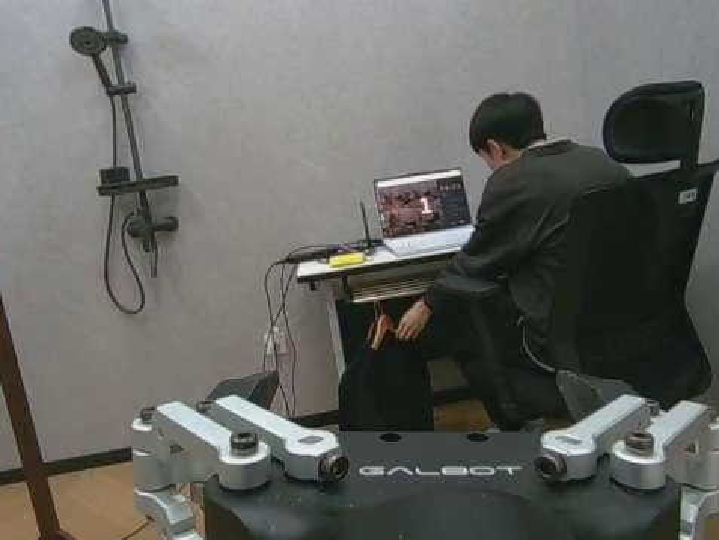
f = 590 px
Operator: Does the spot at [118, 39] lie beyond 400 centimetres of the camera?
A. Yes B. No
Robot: B
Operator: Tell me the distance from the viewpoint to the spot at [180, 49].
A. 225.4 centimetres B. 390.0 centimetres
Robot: A
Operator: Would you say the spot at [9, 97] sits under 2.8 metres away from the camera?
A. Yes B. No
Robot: A
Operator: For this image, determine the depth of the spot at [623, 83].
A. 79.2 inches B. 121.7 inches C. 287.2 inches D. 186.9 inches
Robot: A
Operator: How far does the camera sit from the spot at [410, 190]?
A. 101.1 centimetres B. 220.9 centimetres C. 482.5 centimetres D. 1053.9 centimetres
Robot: B
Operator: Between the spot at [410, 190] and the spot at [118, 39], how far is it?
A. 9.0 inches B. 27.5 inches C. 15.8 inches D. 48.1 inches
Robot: D
